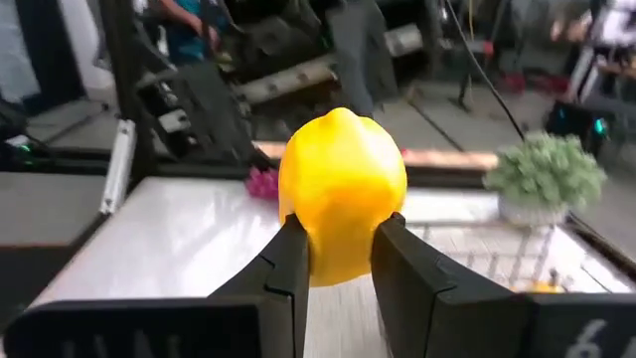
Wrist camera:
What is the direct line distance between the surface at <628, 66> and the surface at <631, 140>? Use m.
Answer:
Best guess: 0.666 m.
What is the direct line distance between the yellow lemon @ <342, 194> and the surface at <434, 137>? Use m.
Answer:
Best guess: 3.277 m.
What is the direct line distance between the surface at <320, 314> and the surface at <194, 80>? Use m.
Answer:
Best guess: 0.270 m.
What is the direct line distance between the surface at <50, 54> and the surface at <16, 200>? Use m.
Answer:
Best guess: 3.481 m.
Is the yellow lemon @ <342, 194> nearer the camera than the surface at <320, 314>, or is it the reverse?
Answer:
That would be the yellow lemon @ <342, 194>.
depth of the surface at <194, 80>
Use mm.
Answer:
Depth: 177 mm.
